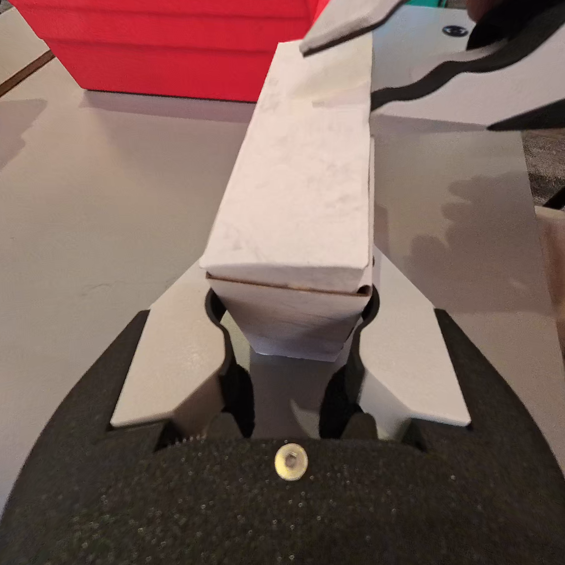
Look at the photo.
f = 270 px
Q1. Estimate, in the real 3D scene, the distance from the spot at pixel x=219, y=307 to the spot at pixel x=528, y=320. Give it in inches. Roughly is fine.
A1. Approx. 8 inches

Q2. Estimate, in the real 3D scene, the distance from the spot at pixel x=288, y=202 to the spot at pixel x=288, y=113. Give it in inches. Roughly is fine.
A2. Approx. 2 inches

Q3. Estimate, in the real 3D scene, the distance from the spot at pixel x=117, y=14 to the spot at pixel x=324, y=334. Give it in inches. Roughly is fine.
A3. Approx. 13 inches

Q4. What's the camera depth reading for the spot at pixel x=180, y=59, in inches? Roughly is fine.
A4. Approx. 11 inches

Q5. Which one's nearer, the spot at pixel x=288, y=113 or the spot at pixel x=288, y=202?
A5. The spot at pixel x=288, y=202

